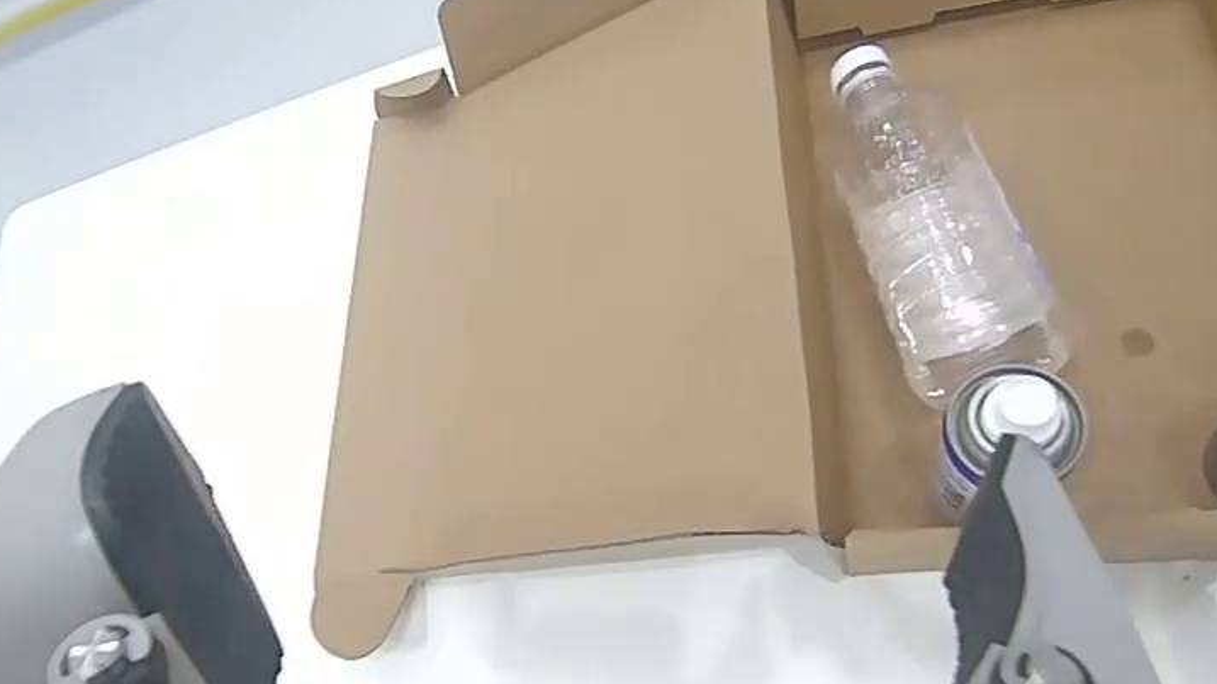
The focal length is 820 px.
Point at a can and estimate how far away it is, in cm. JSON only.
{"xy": [1032, 406], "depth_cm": 25.7}
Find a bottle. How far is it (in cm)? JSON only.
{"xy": [958, 275], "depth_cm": 33.5}
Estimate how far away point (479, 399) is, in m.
0.42
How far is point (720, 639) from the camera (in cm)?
36.6
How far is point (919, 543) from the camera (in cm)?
28.7
